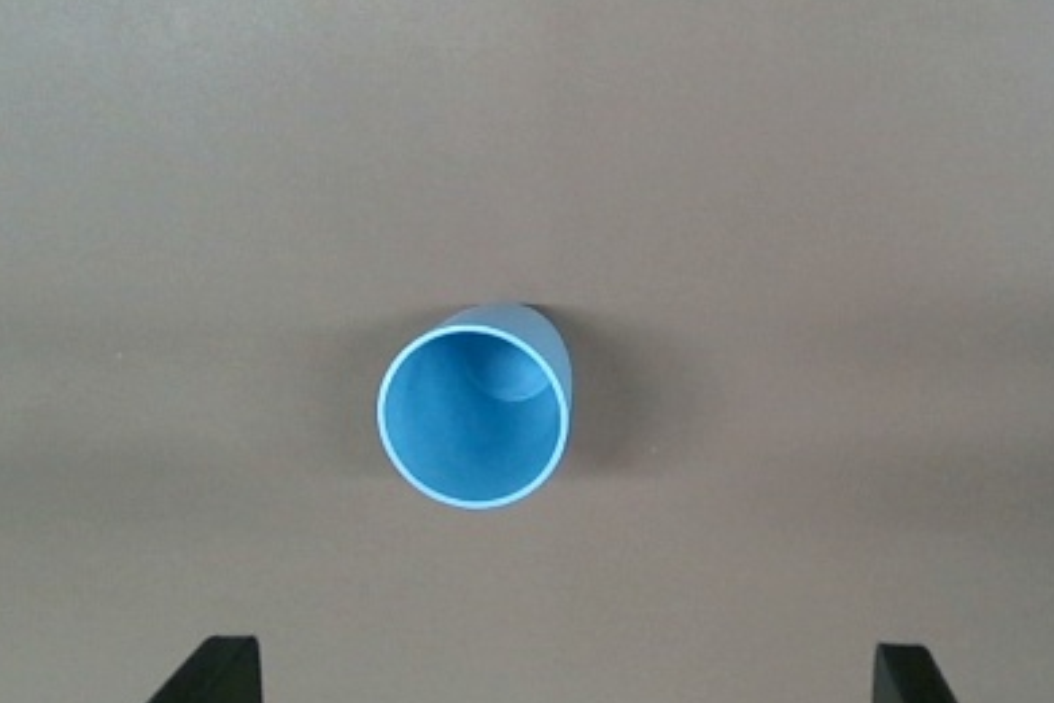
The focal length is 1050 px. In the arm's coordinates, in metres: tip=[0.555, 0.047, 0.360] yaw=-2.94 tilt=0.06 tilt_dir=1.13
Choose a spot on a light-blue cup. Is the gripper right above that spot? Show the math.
Light-blue cup: at (473, 405)
Going straight down, the gripper lands at: (640, 291)
Offset right in the picture ≈ -0.082 m
Offset up in the picture ≈ -0.054 m
Picture right, in the arm's axes = (cos(yaw), sin(yaw)) = (cos(-2.94), sin(-2.94)) = (-0.980, -0.200)
Picture up, in the arm's axes = (-sin(yaw), cos(yaw)) = (0.200, -0.980)
Move = offset right × picture right + offset up × picture up = -0.082 × (-0.980, -0.200) + (-0.054) × (0.200, -0.980) = (0.070, 0.069) m
Goal = tip + move = (0.555, 0.047) + (0.070, 0.069) = (0.625, 0.116) m
Distance to move = √(0.070² + 0.069²) = 0.098 m
Lined up (within 0.02 m)? 0.098 ≥ 0.02, so no
